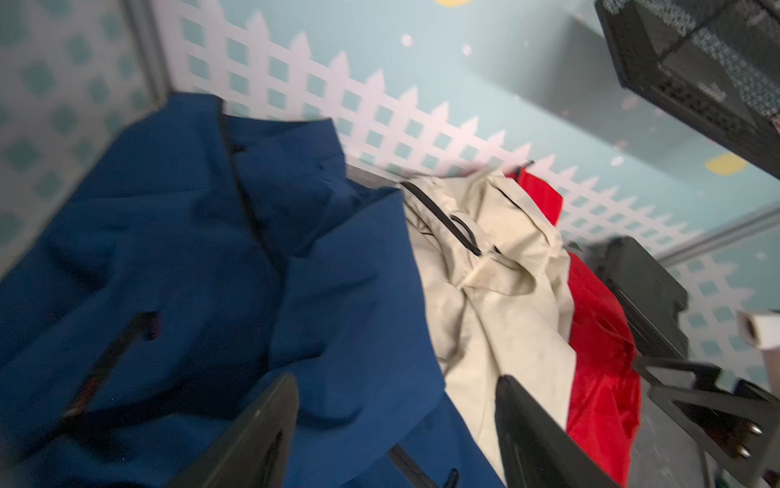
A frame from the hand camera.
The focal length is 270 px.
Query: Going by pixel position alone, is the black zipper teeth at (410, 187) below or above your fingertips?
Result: Above
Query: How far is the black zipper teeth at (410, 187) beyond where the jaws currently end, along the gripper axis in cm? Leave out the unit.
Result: 34.8
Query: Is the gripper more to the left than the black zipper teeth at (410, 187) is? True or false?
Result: True
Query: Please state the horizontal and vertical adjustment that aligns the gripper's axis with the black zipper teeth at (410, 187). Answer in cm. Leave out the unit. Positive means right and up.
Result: [2.6, -3.8]
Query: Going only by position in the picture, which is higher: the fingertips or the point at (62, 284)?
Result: The point at (62, 284)
